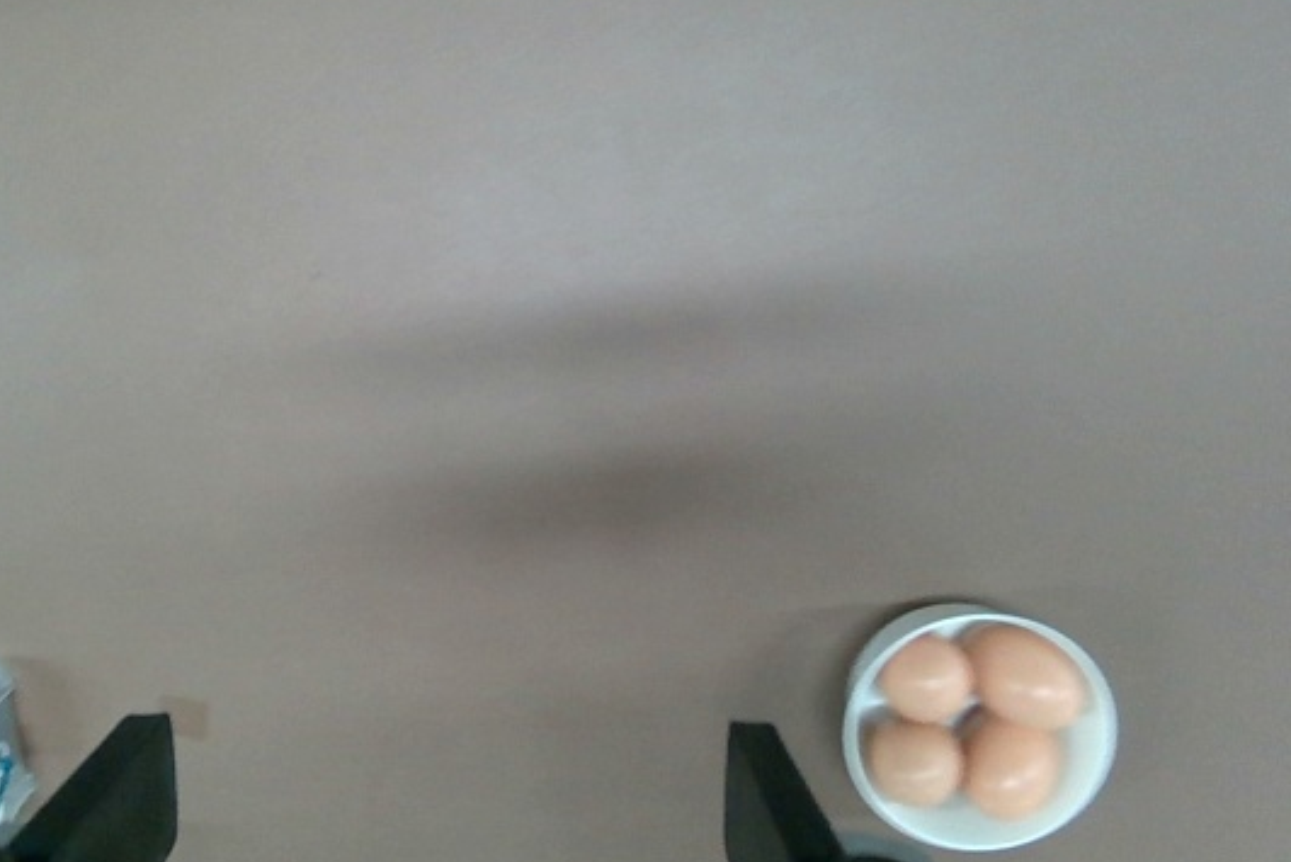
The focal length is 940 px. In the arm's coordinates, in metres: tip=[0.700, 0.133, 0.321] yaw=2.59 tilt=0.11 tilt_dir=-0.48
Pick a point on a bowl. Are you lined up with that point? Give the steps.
Bowl: pixel (954, 826)
Where the gripper would land: (564, 437)
Error right in the picture ≈ 0.190 m
Error up in the picture ≈ -0.183 m
Picture right, in the arm's axes = (cos(yaw), sin(yaw)) = (cos(2.59), sin(2.59)) = (-0.852, 0.524)
Picture up, in the arm's axes = (-sin(yaw), cos(yaw)) = (-0.524, -0.852)
Move = error right × picture right + error up × picture up = 0.190 × (-0.852, 0.524) + (-0.183) × (-0.524, -0.852) = (-0.066, 0.255) m
Goal = tip + move = (0.700, 0.133) + (-0.066, 0.255) = (0.634, 0.388) m
Distance to move = √((-0.066)² + 0.255²) = 0.263 m
Lined up (within 0.02 m)? 0.263 ≥ 0.02, so no
